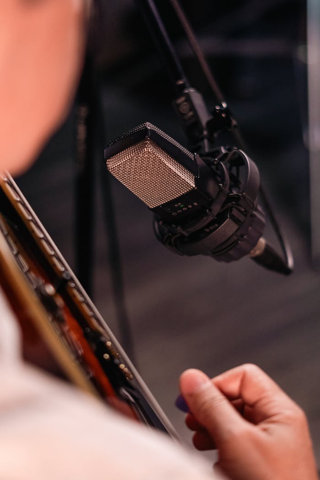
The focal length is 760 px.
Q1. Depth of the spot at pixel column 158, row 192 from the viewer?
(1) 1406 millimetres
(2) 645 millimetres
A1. (2)

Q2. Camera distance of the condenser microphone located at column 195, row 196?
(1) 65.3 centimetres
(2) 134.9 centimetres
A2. (1)

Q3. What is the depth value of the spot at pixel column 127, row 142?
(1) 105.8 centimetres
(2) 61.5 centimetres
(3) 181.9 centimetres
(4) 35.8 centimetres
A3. (2)

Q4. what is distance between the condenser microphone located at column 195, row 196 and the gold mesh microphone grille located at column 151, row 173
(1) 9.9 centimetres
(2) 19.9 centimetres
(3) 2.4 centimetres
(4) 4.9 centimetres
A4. (4)

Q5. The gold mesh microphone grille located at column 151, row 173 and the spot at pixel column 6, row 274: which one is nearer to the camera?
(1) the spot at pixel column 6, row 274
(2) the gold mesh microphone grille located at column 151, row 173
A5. (1)

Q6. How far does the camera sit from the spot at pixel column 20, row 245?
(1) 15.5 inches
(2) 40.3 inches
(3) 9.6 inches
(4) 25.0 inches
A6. (4)

